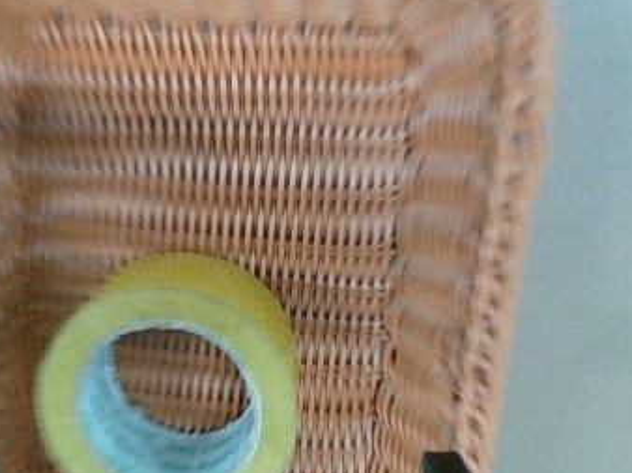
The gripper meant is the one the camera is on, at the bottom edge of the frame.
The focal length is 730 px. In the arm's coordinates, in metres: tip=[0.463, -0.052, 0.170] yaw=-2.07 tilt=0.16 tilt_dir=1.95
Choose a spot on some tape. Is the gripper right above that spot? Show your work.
Tape: at (165, 393)
Going straight down, the gripper lands at: (270, 244)
Error right in the image: about -0.052 m
Error up in the image: about -0.077 m
Image right, in the arm's axes = (cos(yaw), sin(yaw)) = (cos(-2.07), sin(-2.07)) = (-0.479, -0.878)
Image up, in the arm's axes = (-sin(yaw), cos(yaw)) = (0.878, -0.479)
Move = error right * image right + error up * image up = -0.052 * (-0.479, -0.878) + (-0.077) * (0.878, -0.479) = (-0.043, 0.083) m
Goal = tip + move = (0.463, -0.052) + (-0.043, 0.083) = (0.420, 0.031) m
Length of the move = sqrt((-0.043)^2 + 0.083^2) = 0.093 m
Lined up (within 0.02 m)? 0.093 >= 0.02, so no
